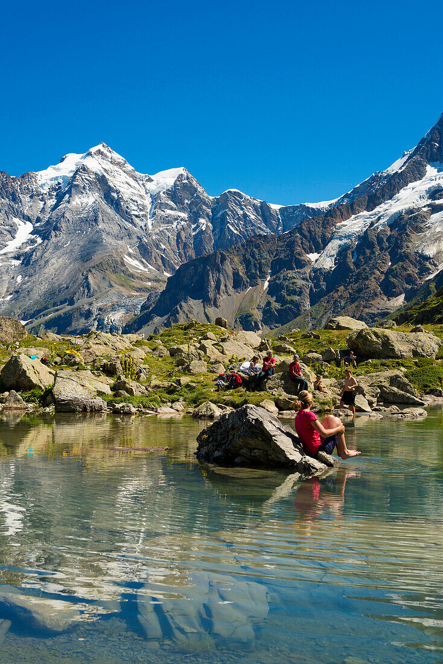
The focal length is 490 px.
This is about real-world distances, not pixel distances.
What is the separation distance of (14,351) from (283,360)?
29.7 meters

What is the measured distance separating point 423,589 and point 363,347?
1941 inches

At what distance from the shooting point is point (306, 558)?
810cm

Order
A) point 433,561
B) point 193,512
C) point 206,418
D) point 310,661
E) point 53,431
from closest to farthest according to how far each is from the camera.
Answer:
point 310,661 < point 433,561 < point 193,512 < point 53,431 < point 206,418

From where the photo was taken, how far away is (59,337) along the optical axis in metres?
68.0

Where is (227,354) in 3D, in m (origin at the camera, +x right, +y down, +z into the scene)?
(0.69, 2.45, 53.34)

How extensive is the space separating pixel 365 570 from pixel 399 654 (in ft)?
7.37

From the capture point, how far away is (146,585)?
7105mm

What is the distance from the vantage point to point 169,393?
1563 inches

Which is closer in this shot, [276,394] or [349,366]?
[276,394]

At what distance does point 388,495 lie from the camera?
41.2 ft

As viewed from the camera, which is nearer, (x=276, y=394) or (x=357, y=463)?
(x=357, y=463)

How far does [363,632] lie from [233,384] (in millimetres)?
34031

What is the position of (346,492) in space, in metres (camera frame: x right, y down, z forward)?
(3.27, 4.23, 12.95)

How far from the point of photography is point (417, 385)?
46.3 metres

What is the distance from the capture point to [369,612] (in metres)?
6.22

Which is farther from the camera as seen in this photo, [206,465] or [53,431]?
[53,431]

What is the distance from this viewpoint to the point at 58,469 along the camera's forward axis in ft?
52.2

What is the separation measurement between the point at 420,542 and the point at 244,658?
4.84 m

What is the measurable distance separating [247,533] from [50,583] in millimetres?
3788

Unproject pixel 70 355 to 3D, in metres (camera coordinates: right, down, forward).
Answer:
(-14.55, 2.30, 47.62)

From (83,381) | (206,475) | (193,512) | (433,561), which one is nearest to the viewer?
(433,561)

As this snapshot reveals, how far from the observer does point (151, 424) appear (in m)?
28.4
